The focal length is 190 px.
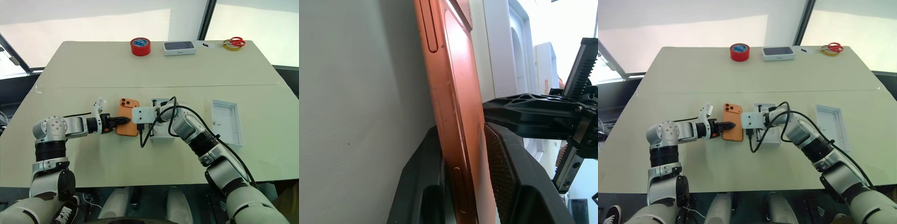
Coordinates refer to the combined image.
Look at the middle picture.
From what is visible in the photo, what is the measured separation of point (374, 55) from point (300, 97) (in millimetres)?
32

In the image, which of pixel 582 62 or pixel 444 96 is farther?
pixel 582 62

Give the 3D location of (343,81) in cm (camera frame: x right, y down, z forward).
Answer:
(-4.0, -1.2, 7.0)

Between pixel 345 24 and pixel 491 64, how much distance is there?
0.448ft

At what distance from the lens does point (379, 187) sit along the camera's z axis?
0.079m

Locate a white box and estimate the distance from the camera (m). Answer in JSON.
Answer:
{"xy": [545, 65], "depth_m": 0.359}

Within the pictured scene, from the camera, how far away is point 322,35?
65mm

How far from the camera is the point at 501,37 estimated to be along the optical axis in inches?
6.77

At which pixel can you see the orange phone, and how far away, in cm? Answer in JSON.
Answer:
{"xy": [455, 117], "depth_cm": 6.3}

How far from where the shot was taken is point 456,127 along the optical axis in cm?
6.3

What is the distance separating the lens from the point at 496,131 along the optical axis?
0.083 metres

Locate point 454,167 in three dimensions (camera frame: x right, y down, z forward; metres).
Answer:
(0.002, 0.019, 0.066)

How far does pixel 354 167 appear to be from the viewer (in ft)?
0.236

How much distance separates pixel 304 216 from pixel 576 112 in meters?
0.161

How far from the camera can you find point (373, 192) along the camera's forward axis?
77 millimetres

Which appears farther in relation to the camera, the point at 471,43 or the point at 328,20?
the point at 471,43

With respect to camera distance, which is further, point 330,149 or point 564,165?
point 564,165

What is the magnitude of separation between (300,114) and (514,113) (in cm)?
11.8

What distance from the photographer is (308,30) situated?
63 millimetres
